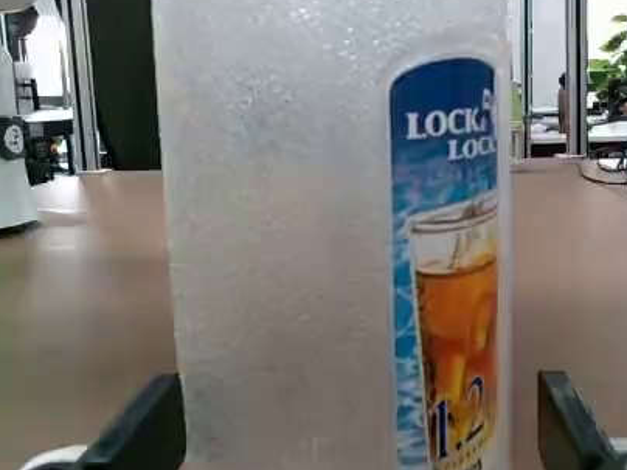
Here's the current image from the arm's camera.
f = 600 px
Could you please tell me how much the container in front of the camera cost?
Sorry, the photo can't show that.
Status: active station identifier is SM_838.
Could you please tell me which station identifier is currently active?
The active station identifier is SM_838.
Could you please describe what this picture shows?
A frosted, translucent container with a blue Lock & Lock label picturing a glass of amber drink stands between two dark gripper fingers, with a brown tabletop and a room behind it.
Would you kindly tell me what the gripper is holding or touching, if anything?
Nothing that I can clearly see.
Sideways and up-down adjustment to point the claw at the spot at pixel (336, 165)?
0.2 inches left, 2.3 inches up
